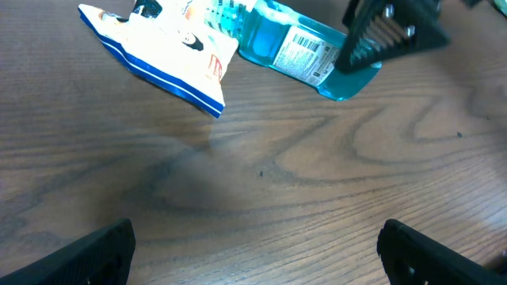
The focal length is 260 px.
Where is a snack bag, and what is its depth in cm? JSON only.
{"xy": [169, 48], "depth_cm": 19.0}
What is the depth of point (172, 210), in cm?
20.4
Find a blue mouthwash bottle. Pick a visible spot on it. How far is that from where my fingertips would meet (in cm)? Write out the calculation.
Where the fingertips would meet: at (253, 234), depth ≈ 9.5 cm
Blue mouthwash bottle: at (289, 43), depth ≈ 25.5 cm
Forward = object depth − fingertip depth = 25.5 − 9.5 = 16.0 cm
Right of the fingertips ≈ 3.5 cm
Down from the fingertips ≈ -13.2 cm
Distance = √(forward² + right² + down²) = √(16.0² + 3.5² + (-13.2)²) = 21.0 cm
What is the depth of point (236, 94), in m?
0.264
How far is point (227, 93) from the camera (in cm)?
26.1
